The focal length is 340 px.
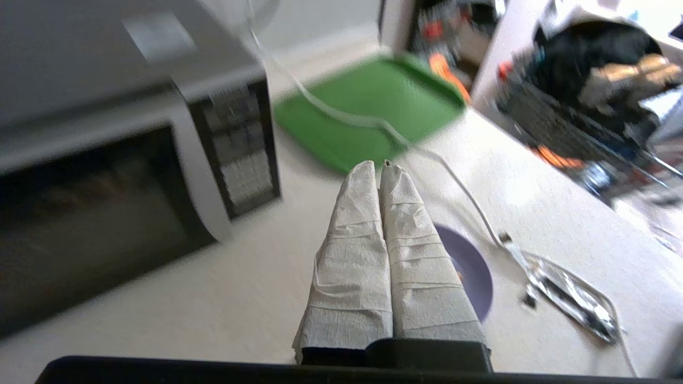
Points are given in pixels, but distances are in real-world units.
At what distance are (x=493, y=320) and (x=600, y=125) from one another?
71.5 centimetres

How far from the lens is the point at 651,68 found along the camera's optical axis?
915mm

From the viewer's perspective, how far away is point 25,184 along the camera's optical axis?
0.311 m

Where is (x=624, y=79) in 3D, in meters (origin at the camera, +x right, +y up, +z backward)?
(0.770, 0.310, -0.932)

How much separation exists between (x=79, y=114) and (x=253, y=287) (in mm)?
312

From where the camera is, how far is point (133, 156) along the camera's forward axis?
0.355 metres

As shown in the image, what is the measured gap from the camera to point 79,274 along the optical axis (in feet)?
1.417

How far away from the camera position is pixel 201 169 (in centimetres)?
41.5

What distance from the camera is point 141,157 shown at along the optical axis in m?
0.361

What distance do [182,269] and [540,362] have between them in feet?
1.769

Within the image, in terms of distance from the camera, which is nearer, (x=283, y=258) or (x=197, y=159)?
(x=197, y=159)

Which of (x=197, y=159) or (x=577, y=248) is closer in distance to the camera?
(x=197, y=159)

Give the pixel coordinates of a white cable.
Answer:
[459, 181]

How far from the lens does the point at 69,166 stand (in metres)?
0.323

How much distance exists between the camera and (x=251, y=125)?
1.434 ft

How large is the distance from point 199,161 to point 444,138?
1.614 ft

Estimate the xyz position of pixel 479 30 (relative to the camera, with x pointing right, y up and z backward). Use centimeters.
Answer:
(63.6, 76.0, -159.5)

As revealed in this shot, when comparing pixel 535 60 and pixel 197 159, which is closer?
pixel 197 159
